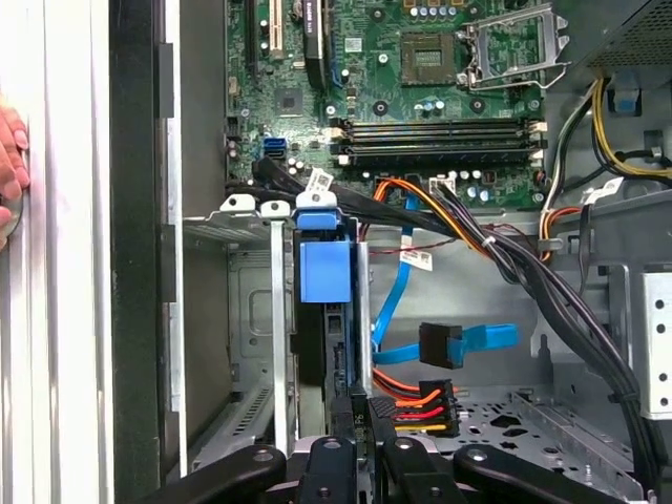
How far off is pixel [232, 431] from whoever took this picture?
I'd say 23.0 cm.
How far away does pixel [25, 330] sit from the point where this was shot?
Looks like 34.3 cm.
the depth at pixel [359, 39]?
32.7 cm from the camera.
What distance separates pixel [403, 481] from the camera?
9.4 cm from the camera.
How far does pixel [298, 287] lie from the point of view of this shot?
About 18.2 cm from the camera.
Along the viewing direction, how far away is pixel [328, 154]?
Roughly 32.3 cm.
